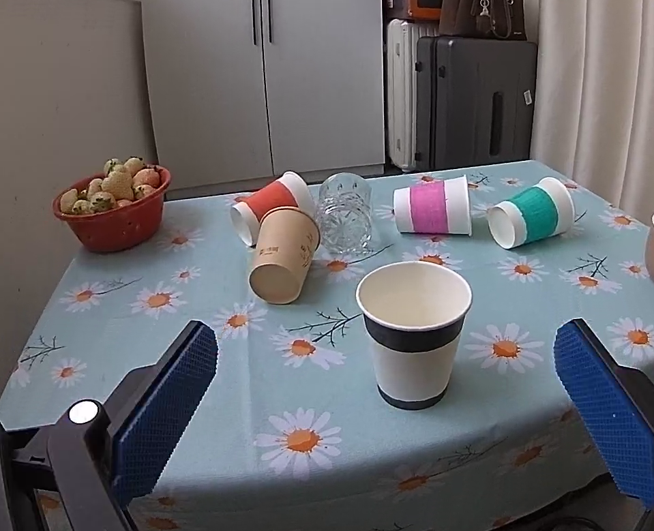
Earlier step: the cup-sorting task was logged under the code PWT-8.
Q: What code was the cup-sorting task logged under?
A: PWT-8
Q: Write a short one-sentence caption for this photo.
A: A gripper reaches toward paper cups on a table beside a bowl of fruit.
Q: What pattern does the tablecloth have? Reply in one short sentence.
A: It has white daisies with orange centres on a light blue background.
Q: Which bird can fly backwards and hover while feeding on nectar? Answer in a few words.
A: The hummingbird
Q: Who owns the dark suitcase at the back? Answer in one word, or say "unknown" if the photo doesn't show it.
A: Unknown
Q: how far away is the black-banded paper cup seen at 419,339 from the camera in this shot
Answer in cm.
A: 24.8 cm
